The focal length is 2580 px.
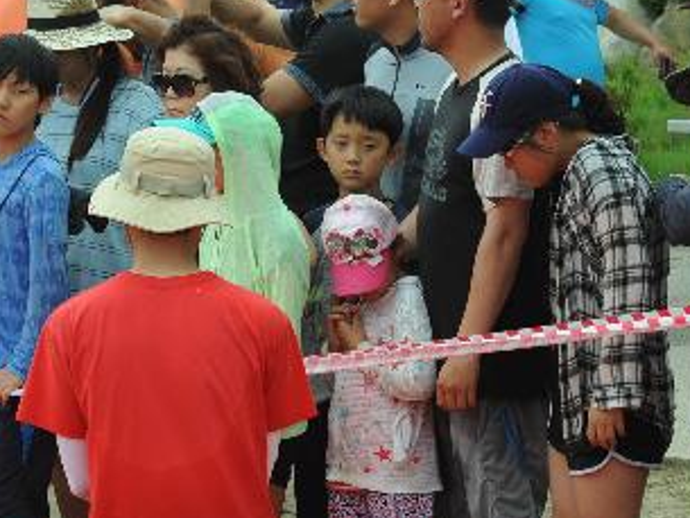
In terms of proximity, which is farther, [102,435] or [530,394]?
[530,394]

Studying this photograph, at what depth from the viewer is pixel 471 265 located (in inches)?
258

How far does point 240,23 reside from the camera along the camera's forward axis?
27.2 ft

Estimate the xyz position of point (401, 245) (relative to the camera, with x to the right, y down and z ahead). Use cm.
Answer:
(15, -4, 674)

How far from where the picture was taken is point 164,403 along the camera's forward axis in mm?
5112

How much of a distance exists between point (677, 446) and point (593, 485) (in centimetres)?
394

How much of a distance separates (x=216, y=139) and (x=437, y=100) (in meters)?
0.91

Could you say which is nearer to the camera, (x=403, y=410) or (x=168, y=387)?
(x=168, y=387)

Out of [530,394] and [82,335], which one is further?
[530,394]

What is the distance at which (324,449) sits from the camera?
6925mm

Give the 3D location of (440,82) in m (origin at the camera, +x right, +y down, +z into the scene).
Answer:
(0.26, -0.49, 7.14)

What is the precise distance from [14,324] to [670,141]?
11544mm

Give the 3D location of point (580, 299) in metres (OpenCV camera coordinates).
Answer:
(0.57, 0.10, 6.20)

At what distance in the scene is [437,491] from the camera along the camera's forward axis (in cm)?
669

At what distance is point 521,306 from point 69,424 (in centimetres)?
162

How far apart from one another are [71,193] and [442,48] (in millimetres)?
1282

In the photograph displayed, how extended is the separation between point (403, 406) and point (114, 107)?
140cm

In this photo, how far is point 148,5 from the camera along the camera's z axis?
8.20 metres

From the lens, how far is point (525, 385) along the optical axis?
6.51 metres

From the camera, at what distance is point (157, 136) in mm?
5218

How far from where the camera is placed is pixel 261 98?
719cm
